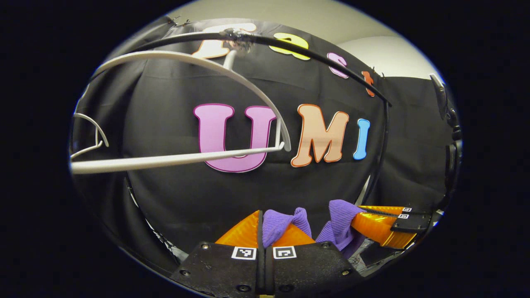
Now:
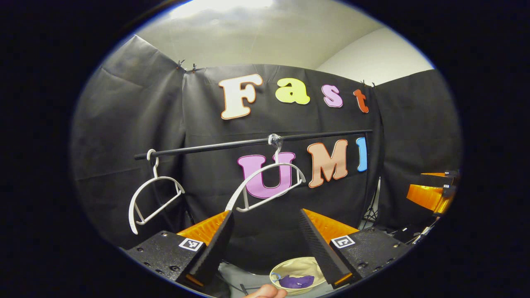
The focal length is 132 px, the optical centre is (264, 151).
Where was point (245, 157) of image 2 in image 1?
[206, 106]
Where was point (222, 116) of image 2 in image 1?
[192, 57]
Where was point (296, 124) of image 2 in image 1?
[288, 77]
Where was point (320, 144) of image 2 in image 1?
[316, 107]
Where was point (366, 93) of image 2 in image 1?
[374, 78]
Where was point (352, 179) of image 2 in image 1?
[345, 166]
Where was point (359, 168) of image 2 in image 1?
[355, 155]
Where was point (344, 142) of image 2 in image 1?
[345, 116]
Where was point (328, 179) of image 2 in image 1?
[317, 158]
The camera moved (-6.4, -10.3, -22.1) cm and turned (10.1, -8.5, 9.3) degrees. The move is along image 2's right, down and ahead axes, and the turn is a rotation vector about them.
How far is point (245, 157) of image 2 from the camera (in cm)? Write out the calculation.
Same point in image 1: (206, 106)
Lens distortion: too large to triangulate
Depth by eye ≈ 67.6 cm
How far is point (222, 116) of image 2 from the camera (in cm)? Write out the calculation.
Same point in image 1: (192, 57)
Lens distortion: too large to triangulate
Depth by eye ≈ 67.9 cm
